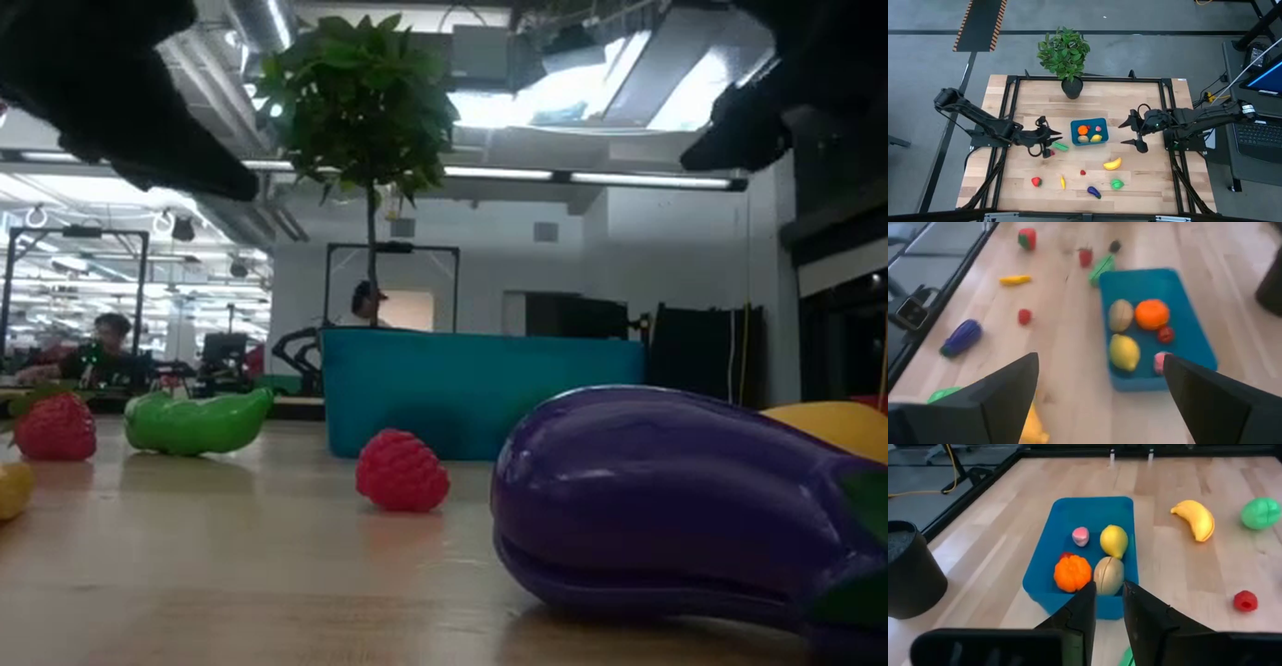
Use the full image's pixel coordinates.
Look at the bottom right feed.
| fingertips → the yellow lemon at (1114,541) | 18.9 cm |
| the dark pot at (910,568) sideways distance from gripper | 22.6 cm left |
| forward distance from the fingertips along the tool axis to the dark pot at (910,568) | 12.5 cm |
